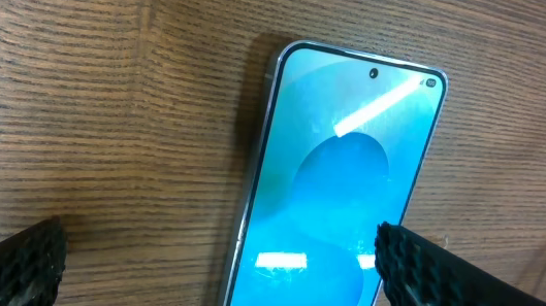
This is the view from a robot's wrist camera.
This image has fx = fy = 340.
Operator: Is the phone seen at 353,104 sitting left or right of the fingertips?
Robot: Going by the photo, right.
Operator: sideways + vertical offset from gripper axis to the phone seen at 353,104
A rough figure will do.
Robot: You'd move 0.04 m to the right and 0.03 m up.
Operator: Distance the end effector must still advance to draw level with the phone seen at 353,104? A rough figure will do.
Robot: About 0.03 m, forward only.
